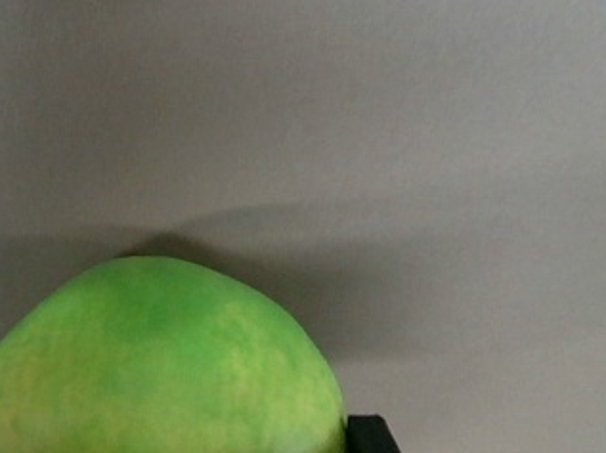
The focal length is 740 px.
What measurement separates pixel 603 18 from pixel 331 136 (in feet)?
0.20

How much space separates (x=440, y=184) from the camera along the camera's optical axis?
0.569 ft

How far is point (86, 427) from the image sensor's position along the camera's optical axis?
0.417 feet

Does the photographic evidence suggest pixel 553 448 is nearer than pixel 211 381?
No

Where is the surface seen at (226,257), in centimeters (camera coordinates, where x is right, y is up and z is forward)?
(-1.8, -0.7, 17.5)

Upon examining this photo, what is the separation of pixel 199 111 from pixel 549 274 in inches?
3.72

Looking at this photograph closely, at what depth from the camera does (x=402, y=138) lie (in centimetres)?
16.7

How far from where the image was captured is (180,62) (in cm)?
15.1

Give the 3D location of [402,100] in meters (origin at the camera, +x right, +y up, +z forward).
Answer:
(0.021, 0.027, 0.162)

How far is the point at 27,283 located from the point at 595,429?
0.512ft

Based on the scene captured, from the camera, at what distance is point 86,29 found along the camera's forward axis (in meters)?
0.14

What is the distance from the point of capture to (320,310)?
0.19 meters

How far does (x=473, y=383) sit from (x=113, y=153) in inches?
4.37

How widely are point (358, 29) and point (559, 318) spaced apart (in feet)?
0.30

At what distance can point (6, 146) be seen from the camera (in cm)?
15.4

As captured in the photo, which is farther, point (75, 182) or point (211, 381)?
point (75, 182)

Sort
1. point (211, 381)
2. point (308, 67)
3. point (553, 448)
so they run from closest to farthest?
point (211, 381), point (308, 67), point (553, 448)

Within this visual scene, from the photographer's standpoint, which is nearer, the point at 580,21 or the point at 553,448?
the point at 580,21

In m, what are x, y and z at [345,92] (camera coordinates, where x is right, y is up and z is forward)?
(0.009, 0.029, 0.159)

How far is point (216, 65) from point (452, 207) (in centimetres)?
6.4

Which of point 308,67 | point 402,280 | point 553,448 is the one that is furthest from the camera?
point 553,448

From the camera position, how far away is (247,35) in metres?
0.15

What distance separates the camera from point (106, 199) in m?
0.16
